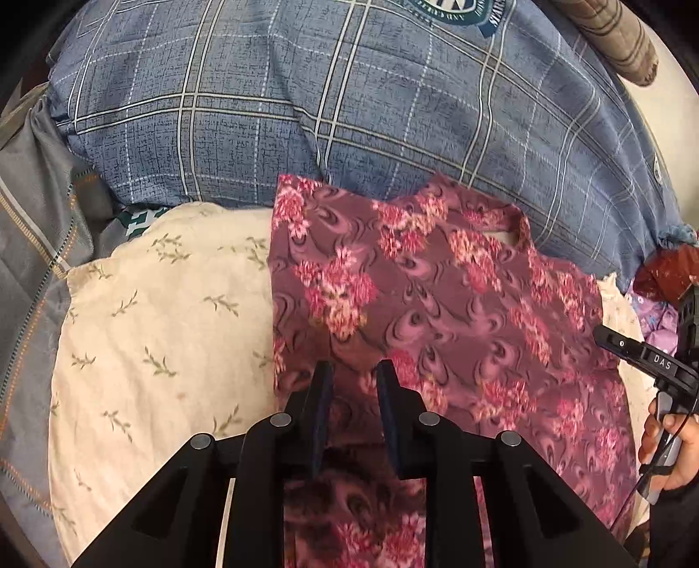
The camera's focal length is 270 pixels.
Distance of the blue plaid cover at [350, 109] from the lens, in inches? Roughly is fine. 8 inches
How far does the camera sit from the point at [478, 106], in inches? Roughly is fine. 8 inches
How far apart, point to point, are the blue plaid cover at [350, 109] and the point at [416, 476], in inches? Roughly is fine. 11 inches
